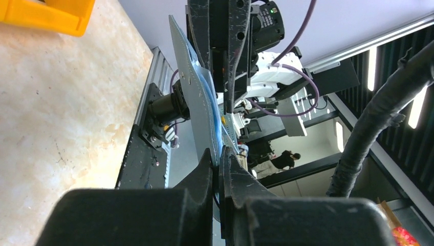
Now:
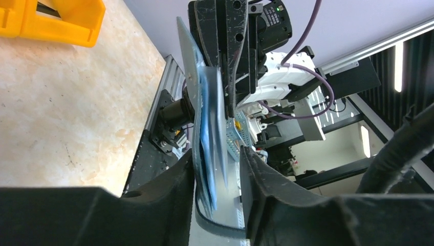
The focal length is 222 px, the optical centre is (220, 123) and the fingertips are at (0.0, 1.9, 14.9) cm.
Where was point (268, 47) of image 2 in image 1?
[261, 47]
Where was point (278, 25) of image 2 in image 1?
[271, 27]
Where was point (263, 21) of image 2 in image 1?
[258, 22]
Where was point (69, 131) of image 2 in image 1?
[59, 127]
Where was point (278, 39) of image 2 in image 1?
[270, 40]
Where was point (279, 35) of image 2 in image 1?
[272, 36]
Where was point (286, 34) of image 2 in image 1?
[279, 35]
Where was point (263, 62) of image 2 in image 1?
[255, 62]
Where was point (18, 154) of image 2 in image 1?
[5, 151]
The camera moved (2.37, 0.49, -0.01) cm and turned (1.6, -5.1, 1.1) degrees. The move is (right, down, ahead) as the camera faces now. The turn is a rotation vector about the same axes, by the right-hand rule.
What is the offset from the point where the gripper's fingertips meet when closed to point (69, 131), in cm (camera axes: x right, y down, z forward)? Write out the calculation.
In image 1: (59, 127)
Lens distortion: small
With the camera's turn undone = (59, 127) rotated by (-1.6, 5.1, -1.1) degrees = (87, 136)
Parallax in x = 87 - 69 = 18 px
Pixels from centre = 87 - 220 = -133 px
Depth = (focal length · move right - pixels from centre · move ahead) / parallax = (222 · 2.37 - (-133) · (-0.01)) / 18 = (526.14 - 1.33) / 18 = 524.81 / 18 = 29.2 cm
Right of the camera ≈ -20.1 cm
Down from the camera ≈ 1.2 cm
Offset = (right, down, depth) - fingertips = (-20.1, 1.2, 29.2) - (0.0, 1.9, 14.9) = (-20.1, -0.7, 14.3) cm
Would the fingertips close on that exact spot? no
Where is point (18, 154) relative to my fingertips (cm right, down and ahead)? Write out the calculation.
In image 1: (5, 151)
Lens distortion: small
With the camera's turn undone = (5, 151) rotated by (-1.6, 5.1, -1.1) degrees = (40, 159)
Parallax in x = 40 - 18 = 22 px
Pixels from centre = 40 - 220 = -180 px
Depth = (focal length · move right - pixels from centre · move ahead) / parallax = (222 · 2.37 - (-180) · (-0.01)) / 22 = (526.14 - 1.8) / 22 = 524.34 / 22 = 23.8 cm
Right of the camera ≈ -22.0 cm
Down from the camera ≈ 3.4 cm
Offset = (right, down, depth) - fingertips = (-22.0, 3.4, 23.8) - (0.0, 1.9, 14.9) = (-22.0, 1.5, 8.9) cm
Would the fingertips close on that exact spot? no
